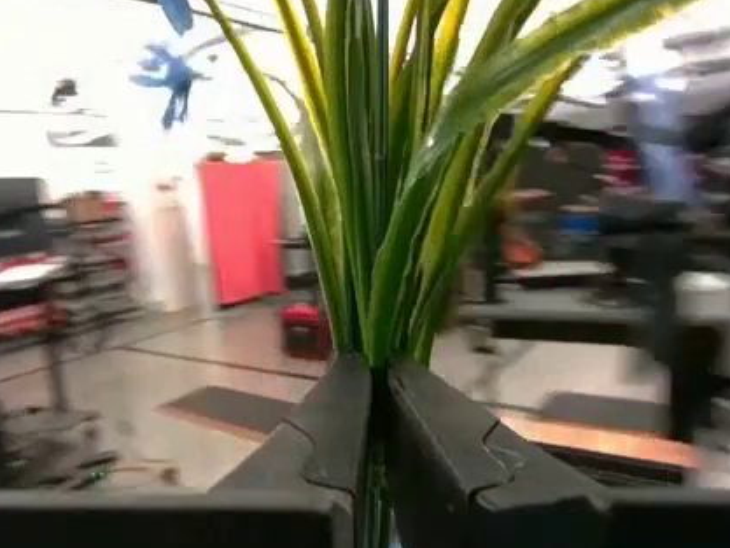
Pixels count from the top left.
The range offset of pixel (91,170) beyond pixel (95,421) is 4 ft.
From where the picture was taken, pixel (58,104) is about 14 ft away.
The estimated depth of pixel (135,417) from the camera is 11 ft.
Of pixel (461,422) and pixel (130,456), the lower depth value goes to pixel (461,422).
From the look of it, pixel (2,261) is 9 ft from the camera.
